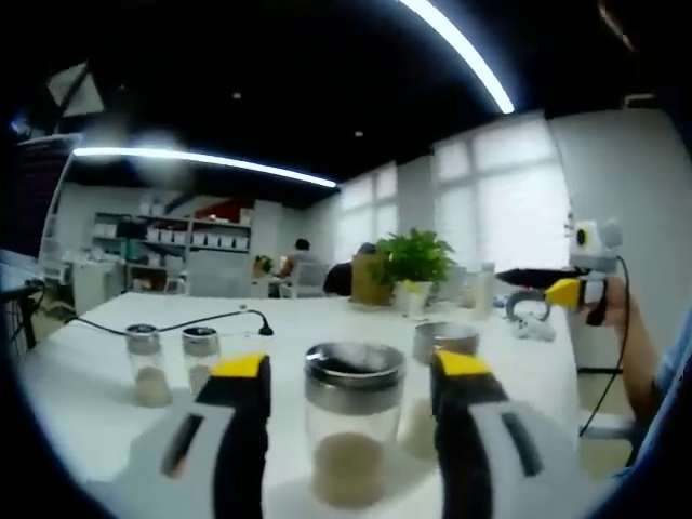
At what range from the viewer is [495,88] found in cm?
132.2

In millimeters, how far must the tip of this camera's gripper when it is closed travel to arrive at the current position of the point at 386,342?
427

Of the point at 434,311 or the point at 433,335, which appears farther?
the point at 434,311

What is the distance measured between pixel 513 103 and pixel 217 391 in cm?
316.7

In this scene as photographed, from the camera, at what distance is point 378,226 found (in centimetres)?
360.3

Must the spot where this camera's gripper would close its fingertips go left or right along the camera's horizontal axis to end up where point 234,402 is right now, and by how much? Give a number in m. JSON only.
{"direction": "left", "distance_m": 0.039}

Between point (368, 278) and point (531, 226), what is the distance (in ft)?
6.182

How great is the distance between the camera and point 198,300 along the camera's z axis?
0.812 meters

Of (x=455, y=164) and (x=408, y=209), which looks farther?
(x=408, y=209)

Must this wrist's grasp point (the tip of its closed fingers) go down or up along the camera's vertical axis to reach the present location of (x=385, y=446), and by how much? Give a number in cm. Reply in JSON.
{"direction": "down", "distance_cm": 4.8}

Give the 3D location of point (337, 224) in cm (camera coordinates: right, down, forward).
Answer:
(-29.2, -65.9, 458.5)

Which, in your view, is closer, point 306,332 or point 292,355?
point 292,355

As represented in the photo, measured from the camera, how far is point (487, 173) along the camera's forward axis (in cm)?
215.6

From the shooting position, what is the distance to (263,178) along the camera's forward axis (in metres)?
4.668

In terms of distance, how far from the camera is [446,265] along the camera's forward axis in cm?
95.8

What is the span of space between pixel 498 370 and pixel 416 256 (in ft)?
2.160

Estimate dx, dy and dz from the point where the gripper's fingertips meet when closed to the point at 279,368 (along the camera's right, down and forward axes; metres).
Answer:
(-0.118, 0.135, 0.205)

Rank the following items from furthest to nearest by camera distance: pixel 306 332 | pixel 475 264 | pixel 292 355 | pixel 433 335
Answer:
pixel 475 264
pixel 306 332
pixel 292 355
pixel 433 335

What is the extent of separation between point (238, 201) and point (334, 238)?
98.57 inches

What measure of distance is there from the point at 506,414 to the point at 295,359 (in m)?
0.385

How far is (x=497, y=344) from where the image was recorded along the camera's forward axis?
0.435m

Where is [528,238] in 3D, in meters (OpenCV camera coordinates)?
(1.783, -0.184, 1.771)

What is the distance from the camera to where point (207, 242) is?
163.80 inches

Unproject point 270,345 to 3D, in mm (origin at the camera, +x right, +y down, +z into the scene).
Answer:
(-174, 190, 435)

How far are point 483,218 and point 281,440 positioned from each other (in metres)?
2.636

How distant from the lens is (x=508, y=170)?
1.928 m

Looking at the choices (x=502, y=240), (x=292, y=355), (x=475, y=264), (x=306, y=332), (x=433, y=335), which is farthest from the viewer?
(x=475, y=264)
